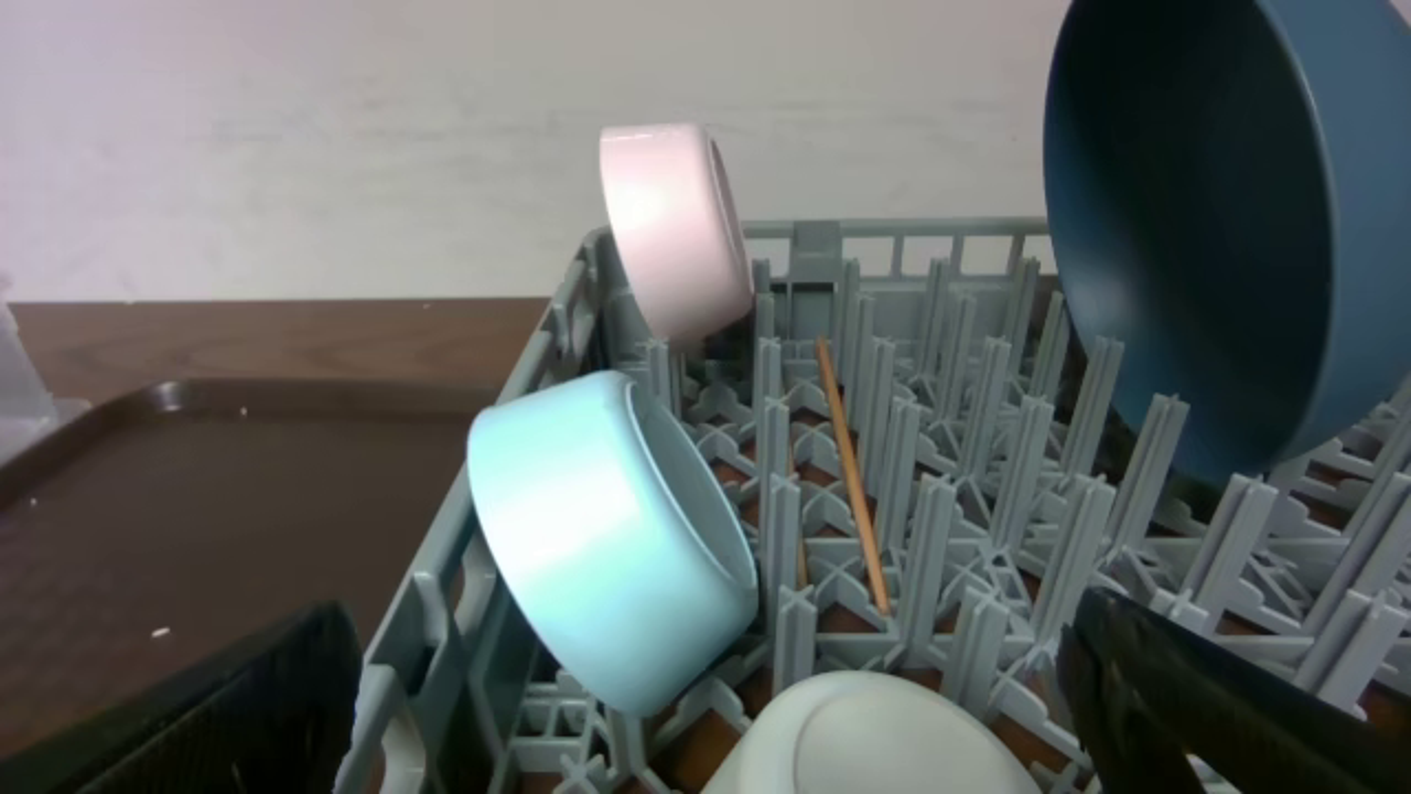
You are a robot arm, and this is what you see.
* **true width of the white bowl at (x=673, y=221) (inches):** 2.3
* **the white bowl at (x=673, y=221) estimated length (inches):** 4.0
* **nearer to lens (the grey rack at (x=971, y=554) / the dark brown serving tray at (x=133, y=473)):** grey rack
